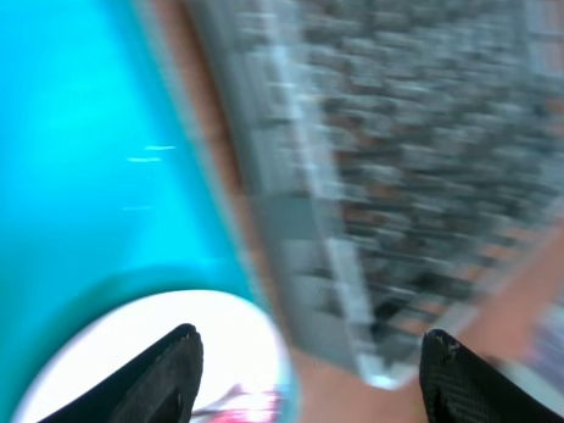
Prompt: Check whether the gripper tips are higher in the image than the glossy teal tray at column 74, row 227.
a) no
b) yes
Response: a

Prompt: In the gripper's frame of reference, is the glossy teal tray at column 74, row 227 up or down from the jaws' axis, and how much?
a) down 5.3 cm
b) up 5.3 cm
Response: a

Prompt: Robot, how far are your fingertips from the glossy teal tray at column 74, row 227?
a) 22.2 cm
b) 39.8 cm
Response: a

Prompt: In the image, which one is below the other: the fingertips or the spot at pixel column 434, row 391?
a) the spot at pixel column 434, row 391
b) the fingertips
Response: a

